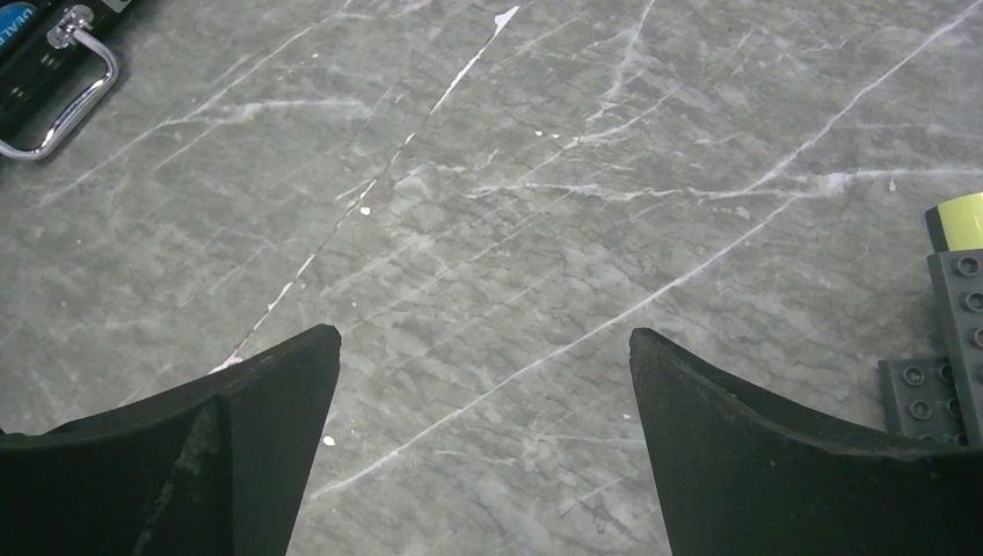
Query: please estimate depth for the chrome handle
Result: 34.9cm
Query: In which direction and by how much should the end effector translate sideways to align with the chrome handle?
Result: left by 29.7cm
